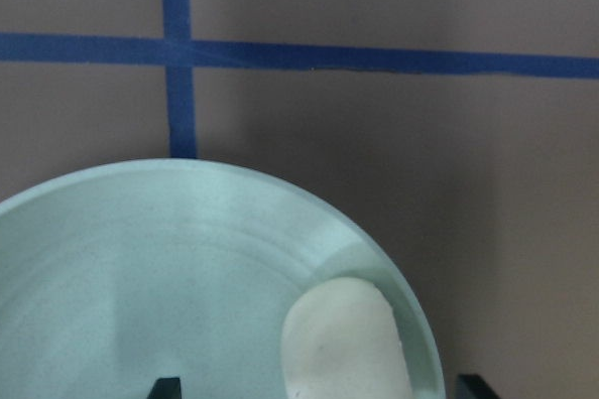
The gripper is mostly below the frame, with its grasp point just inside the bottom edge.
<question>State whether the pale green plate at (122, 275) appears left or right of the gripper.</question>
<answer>Left.</answer>
